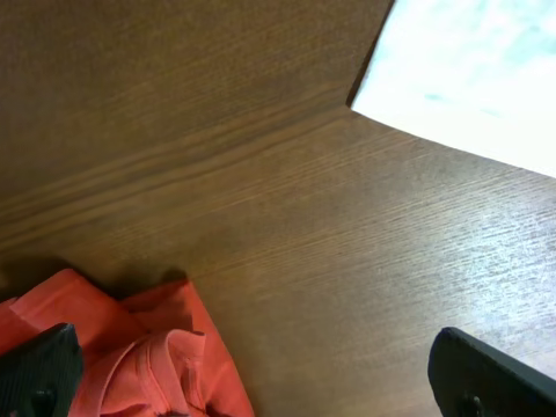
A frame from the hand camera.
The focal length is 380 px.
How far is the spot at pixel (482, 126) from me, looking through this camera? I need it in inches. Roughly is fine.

The depth is 10 inches.

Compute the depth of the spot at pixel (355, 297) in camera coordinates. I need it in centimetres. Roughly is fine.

29 centimetres from the camera.

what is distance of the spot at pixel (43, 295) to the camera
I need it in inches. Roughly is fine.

Roughly 10 inches from the viewpoint.

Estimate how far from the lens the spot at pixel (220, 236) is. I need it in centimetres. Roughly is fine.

27 centimetres from the camera.

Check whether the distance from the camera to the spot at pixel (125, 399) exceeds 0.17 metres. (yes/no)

Yes

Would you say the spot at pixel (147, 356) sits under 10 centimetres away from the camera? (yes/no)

No

